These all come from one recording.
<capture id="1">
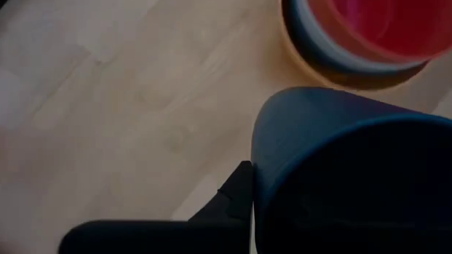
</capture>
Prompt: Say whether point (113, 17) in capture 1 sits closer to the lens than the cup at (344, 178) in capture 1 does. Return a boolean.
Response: false

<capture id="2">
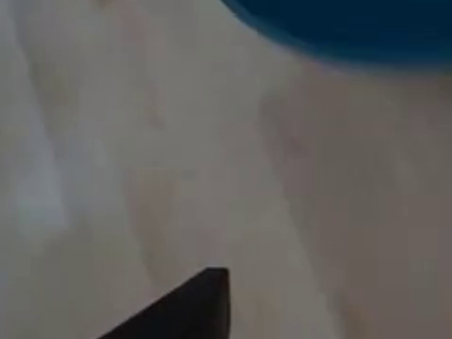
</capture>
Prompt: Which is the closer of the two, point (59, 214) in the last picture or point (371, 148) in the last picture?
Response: point (371, 148) in the last picture

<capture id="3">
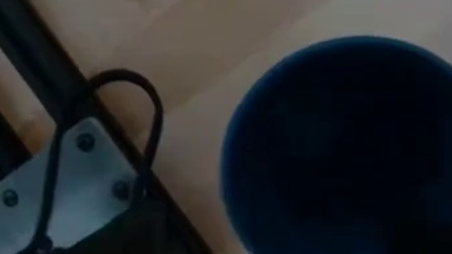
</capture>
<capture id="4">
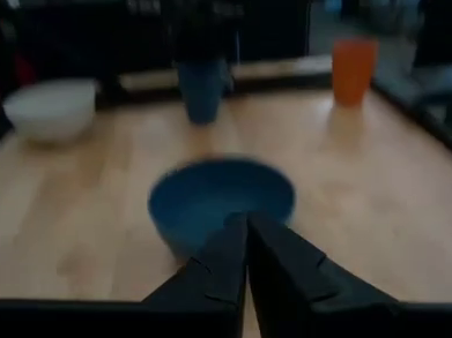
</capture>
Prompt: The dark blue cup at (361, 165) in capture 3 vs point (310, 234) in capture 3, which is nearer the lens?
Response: point (310, 234) in capture 3

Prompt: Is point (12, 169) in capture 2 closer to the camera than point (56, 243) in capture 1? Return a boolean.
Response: false

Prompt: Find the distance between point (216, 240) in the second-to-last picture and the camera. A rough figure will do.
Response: ~24 centimetres

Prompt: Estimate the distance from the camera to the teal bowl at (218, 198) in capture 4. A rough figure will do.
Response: ~44 centimetres

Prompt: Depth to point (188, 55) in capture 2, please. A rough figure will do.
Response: ~26 centimetres

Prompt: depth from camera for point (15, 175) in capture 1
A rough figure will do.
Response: ~27 centimetres

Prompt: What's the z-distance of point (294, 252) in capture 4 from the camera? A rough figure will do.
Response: ~8 centimetres

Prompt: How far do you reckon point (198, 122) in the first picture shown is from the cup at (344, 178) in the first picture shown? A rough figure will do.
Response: ~17 centimetres

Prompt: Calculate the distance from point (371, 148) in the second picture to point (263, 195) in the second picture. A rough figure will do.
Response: ~5 centimetres

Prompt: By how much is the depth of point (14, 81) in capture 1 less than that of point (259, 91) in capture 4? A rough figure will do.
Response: 51 centimetres

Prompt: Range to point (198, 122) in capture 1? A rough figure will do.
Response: ~27 centimetres

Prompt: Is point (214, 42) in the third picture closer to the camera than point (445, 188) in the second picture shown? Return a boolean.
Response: false

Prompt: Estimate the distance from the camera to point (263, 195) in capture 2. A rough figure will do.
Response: ~24 centimetres

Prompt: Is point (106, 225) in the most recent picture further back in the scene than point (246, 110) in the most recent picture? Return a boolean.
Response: false

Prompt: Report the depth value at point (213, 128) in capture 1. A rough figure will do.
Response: ~27 centimetres

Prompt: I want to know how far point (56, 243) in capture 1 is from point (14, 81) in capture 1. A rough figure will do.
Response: ~19 centimetres

